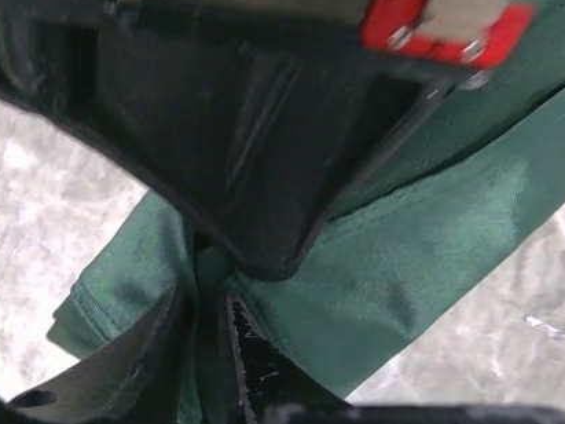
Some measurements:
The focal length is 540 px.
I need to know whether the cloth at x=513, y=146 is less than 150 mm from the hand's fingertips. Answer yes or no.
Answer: Yes.
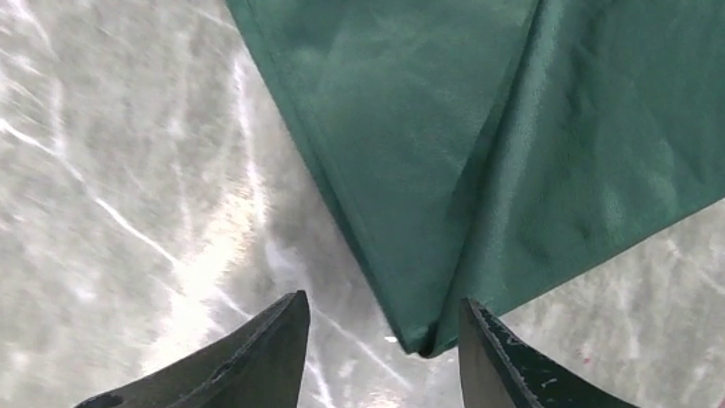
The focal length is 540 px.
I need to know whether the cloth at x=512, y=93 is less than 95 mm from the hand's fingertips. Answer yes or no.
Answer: No.
